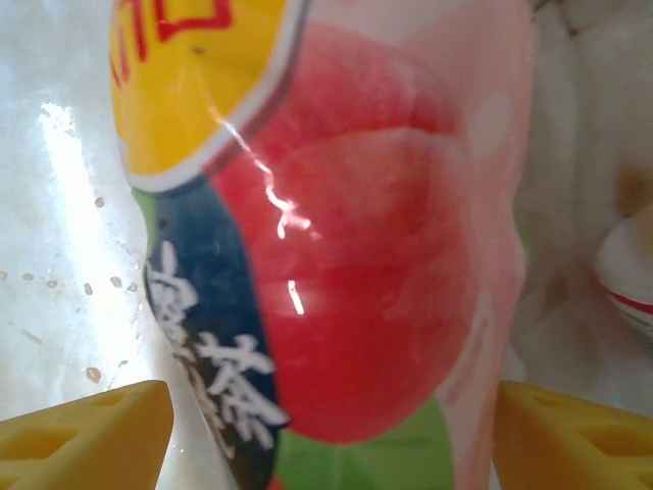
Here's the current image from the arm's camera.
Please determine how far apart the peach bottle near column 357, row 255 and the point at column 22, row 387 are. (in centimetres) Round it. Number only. 11
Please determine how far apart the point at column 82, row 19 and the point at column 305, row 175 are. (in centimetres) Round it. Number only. 9
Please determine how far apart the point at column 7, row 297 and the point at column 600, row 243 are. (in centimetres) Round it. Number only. 17
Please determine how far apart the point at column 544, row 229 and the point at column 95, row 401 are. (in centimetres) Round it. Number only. 12
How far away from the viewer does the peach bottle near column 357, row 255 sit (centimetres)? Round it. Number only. 6
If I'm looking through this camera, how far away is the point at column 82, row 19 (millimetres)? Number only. 100
